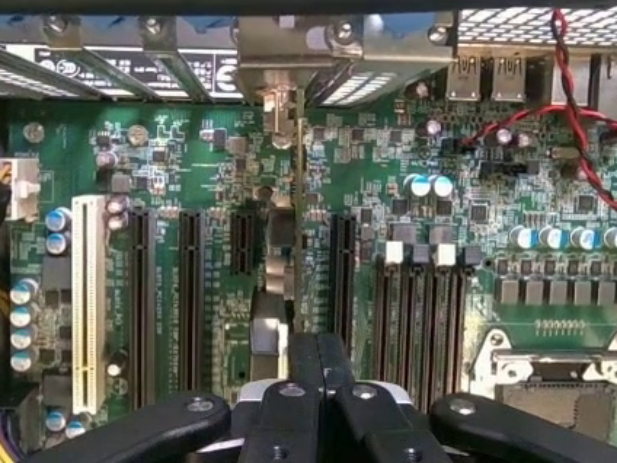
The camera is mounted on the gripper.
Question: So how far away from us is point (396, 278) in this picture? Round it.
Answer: About 9 inches.

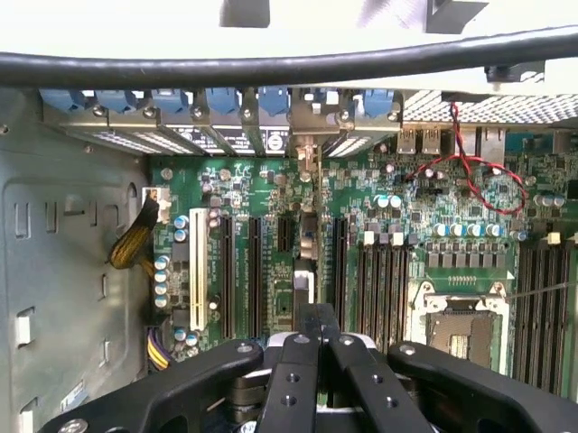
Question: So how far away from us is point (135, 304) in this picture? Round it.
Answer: About 10 inches.

